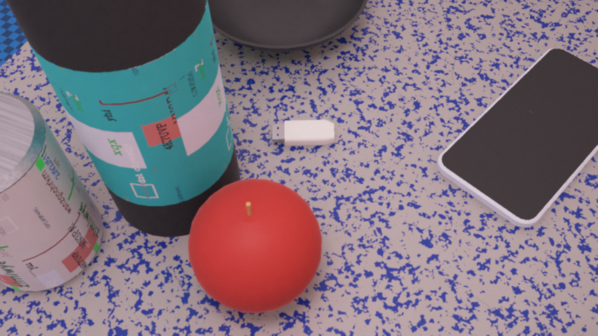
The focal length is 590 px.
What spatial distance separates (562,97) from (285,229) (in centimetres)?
25.4

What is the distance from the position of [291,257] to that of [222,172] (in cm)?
8.3

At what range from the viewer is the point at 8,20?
1926 millimetres

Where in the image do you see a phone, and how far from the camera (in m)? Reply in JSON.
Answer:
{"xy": [529, 139], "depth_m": 0.418}

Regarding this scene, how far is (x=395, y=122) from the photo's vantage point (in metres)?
0.441

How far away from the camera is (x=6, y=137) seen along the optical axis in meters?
0.300

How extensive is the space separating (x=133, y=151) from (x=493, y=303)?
0.230m

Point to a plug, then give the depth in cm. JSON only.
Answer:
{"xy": [304, 133], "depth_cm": 42.5}

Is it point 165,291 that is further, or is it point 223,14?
point 223,14

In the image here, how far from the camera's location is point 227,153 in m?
0.365

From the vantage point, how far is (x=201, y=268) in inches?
12.58

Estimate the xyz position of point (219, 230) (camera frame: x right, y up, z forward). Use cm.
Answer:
(-4.2, -3.3, 31.4)

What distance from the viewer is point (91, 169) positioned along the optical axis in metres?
0.422

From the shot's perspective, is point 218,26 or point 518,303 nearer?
point 518,303

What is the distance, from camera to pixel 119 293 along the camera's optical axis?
36.8 centimetres

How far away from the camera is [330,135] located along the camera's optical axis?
0.424 m

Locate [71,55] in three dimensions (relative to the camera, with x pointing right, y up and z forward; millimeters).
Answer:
(-98, 49, 255)

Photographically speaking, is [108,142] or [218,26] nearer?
[108,142]

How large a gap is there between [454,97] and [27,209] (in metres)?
0.309
